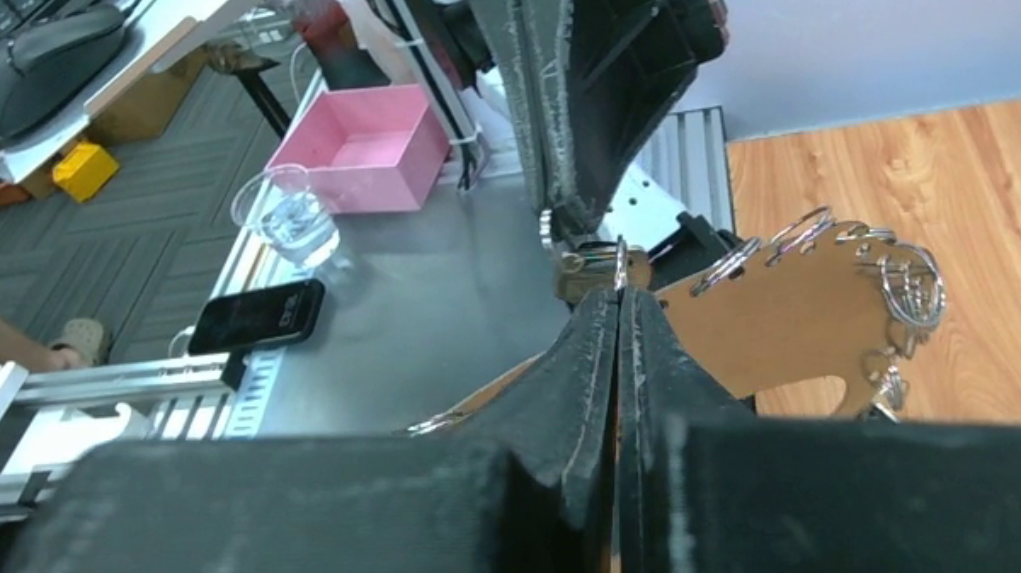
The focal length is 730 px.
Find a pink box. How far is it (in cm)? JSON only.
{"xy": [368, 136], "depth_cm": 94.8}
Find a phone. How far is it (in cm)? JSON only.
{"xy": [262, 317], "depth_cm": 77.0}
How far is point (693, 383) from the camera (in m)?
0.094
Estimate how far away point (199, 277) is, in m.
2.116
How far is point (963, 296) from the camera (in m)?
0.620
